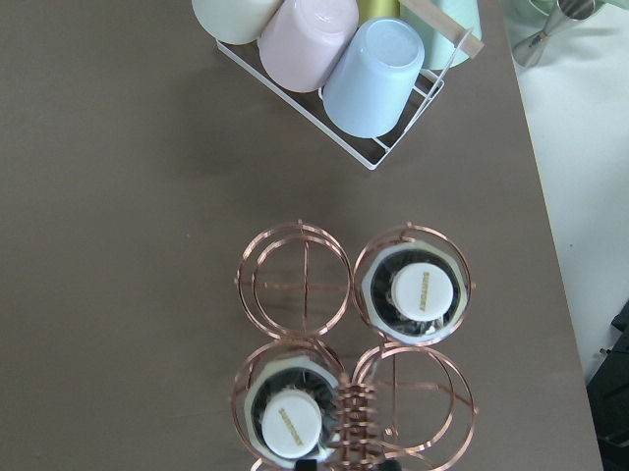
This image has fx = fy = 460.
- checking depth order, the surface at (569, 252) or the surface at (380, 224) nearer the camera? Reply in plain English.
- The surface at (380, 224) is closer to the camera.
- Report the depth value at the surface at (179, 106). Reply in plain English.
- Maybe 50.7 centimeters.
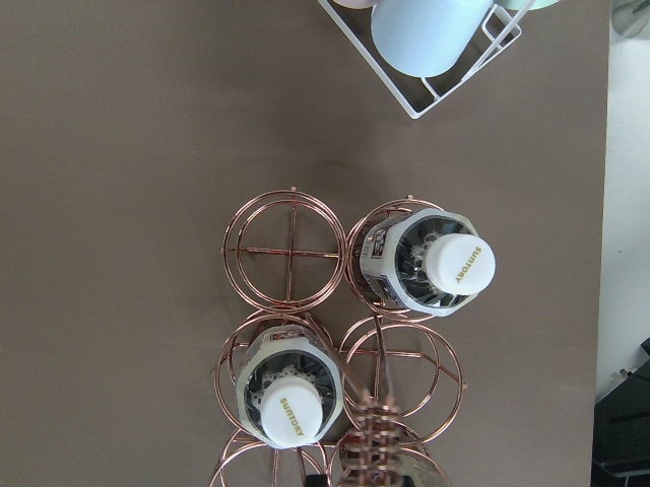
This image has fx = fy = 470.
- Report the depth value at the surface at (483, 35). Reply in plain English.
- Maybe 45.6 centimeters.
